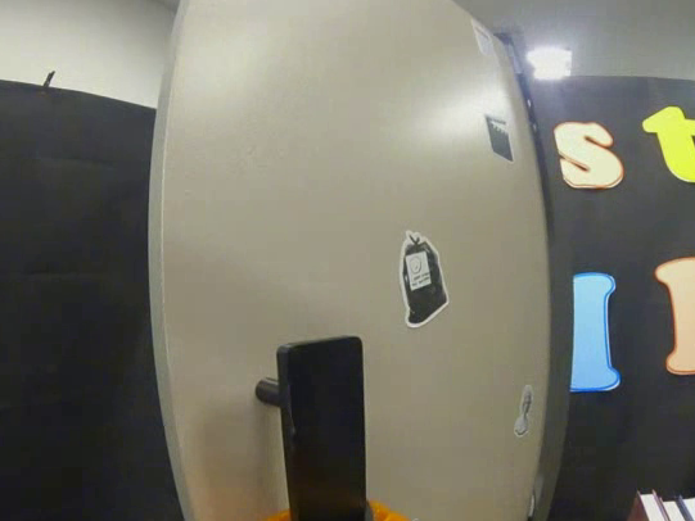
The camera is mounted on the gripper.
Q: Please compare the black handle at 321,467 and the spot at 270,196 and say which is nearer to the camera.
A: the black handle at 321,467
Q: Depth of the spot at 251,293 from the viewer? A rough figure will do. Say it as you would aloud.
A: one hundred thirteen millimetres
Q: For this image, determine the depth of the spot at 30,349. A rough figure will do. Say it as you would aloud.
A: five hundred seventy-nine millimetres
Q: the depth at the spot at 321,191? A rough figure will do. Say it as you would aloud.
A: one hundred thirty-five millimetres
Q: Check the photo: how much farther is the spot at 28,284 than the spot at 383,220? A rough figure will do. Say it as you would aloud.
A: four hundred forty millimetres
